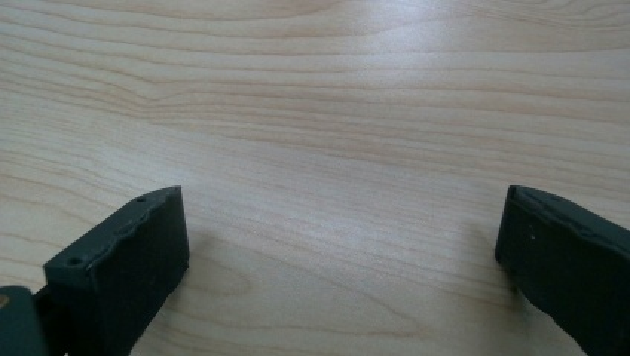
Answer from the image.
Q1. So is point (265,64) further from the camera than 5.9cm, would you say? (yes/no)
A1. Yes.

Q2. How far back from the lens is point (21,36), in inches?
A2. Roughly 5.5in.

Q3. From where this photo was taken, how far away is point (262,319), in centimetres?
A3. Depth: 9.0cm.

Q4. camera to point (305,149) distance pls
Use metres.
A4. 0.115m.

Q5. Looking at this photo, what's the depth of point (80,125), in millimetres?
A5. It's about 119mm away.

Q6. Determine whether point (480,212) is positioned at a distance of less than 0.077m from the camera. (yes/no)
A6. No.

